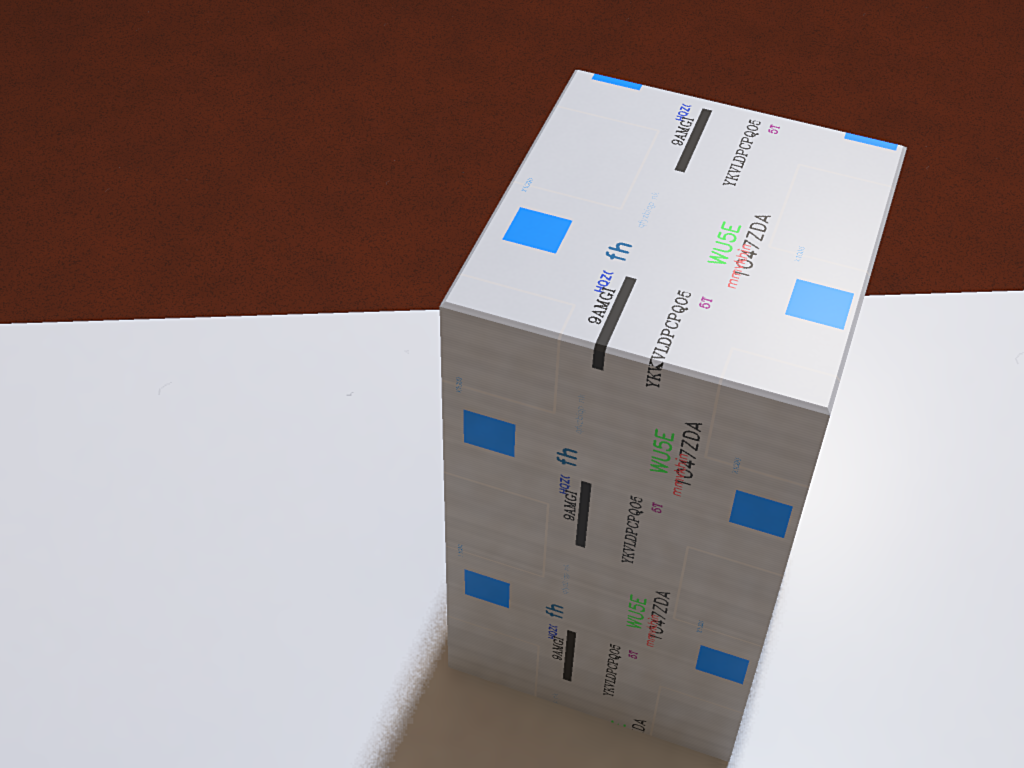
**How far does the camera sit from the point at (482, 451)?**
I'd estimate 26.6 centimetres.

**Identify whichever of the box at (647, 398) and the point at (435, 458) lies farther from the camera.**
The point at (435, 458) is farther.

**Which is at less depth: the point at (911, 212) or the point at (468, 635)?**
The point at (468, 635) is nearer.

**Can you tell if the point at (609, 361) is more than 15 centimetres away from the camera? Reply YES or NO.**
YES

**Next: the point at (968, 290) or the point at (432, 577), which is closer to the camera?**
Pretty sure it's the point at (432, 577).

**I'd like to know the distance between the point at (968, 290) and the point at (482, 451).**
118.2 centimetres or so.

